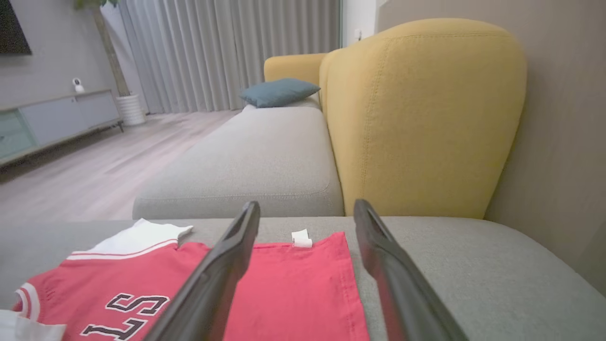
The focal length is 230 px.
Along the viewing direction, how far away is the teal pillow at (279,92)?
~156.9 cm
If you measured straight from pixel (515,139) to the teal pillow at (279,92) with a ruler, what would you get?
~137.7 cm
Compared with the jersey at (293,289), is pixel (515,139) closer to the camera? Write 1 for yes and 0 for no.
0
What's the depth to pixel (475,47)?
~36.9 cm
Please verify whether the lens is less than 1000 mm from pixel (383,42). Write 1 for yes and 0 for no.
1
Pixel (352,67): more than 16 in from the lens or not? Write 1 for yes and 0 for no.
1
